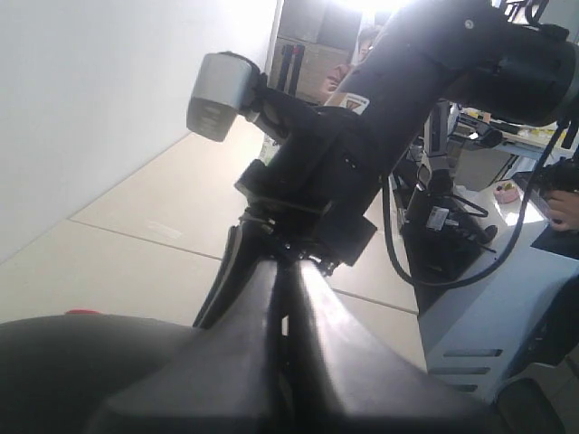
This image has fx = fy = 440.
Q: Seen from the camera, which is farther off, pixel <63, 38> or pixel <242, 20>?
a: pixel <63, 38>
b: pixel <242, 20>
A: b: pixel <242, 20>
Q: Is the gap between the camera and pixel <302, 31> smaller than 70 in?
a: Yes
b: No
A: b: No
Q: how far away is pixel <302, 31> from pixel <23, 73>
a: 62 in
b: 123 in
c: 244 in
A: b: 123 in
Q: Depth to pixel <432, 297>, please.
a: 51 in
b: 27 in
A: a: 51 in
Q: how far away is pixel <413, 240> from the camera in this shot
a: 45 in
b: 96 in
c: 203 in
d: 21 in
A: a: 45 in
